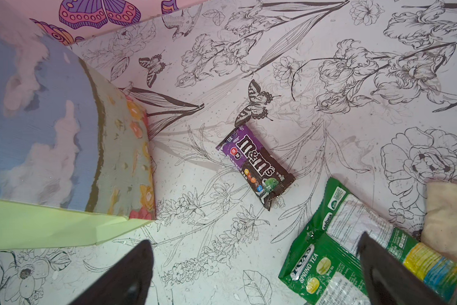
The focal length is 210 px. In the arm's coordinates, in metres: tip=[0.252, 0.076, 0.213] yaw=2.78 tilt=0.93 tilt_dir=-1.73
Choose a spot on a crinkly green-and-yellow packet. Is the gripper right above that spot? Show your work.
Crinkly green-and-yellow packet: pixel (321, 270)
Spot straight below the gripper: (296, 245)
Offset right in the image ≈ 0.027 m
Offset up in the image ≈ -0.023 m
Image right, in the arm's axes = (cos(yaw), sin(yaw)) = (cos(2.78), sin(2.78)) = (-0.935, 0.354)
Image up, in the arm's axes = (-sin(yaw), cos(yaw)) = (-0.354, -0.935)
Move = offset right × image right + offset up × image up = 0.027 × (-0.935, 0.354) + (-0.023) × (-0.354, -0.935) = (-0.017, 0.031) m
Goal = tip + move = (0.252, 0.076) + (-0.017, 0.031) = (0.235, 0.107) m
Distance to move = √((-0.017)² + 0.031²) = 0.035 m
Lined up (within 0.02 m)? 0.035 ≥ 0.02, so no
